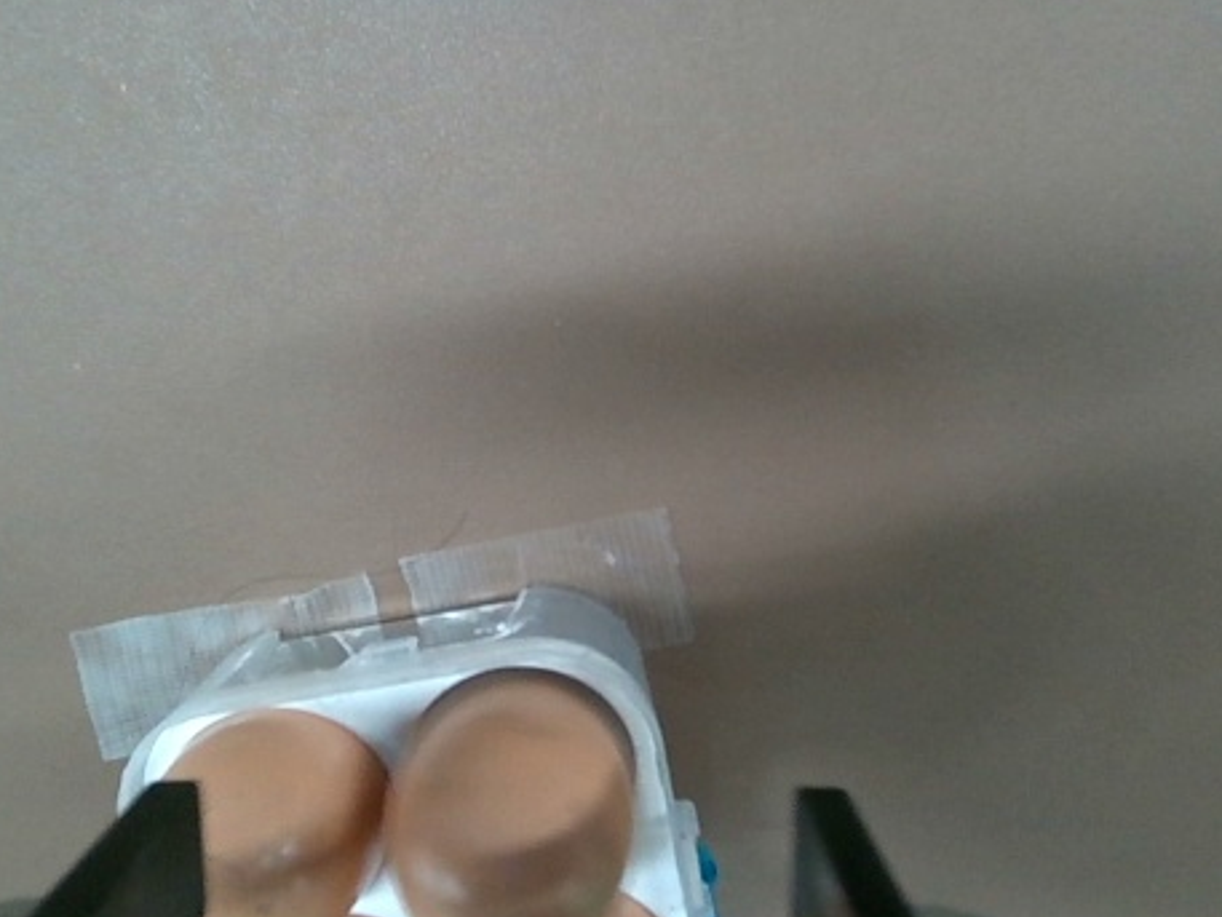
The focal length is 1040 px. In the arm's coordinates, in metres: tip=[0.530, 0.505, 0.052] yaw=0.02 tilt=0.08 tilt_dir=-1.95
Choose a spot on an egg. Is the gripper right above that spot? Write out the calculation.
Egg: pixel (292, 787)
Where the gripper would land: (512, 782)
Gap right in the image ≈ -0.039 m
Gap up in the image ≈ -0.004 m
Image right, in the arm's axes = (cos(yaw), sin(yaw)) = (cos(0.02), sin(0.02)) = (1.000, 0.020)
Image up, in the arm's axes = (-sin(yaw), cos(yaw)) = (-0.020, 1.000)
Move = gap right * image right + gap up * image up = -0.039 * (1.000, 0.020) + (-0.004) * (-0.020, 1.000) = (-0.039, -0.005) m
Target = tip + move = (0.530, 0.505) + (-0.039, -0.005) = (0.491, 0.500) m
Distance to move = sqrt((-0.039)^2 + (-0.005)^2) = 0.039 m
Lined up (within 0.02 m)? 0.039 >= 0.02, so no
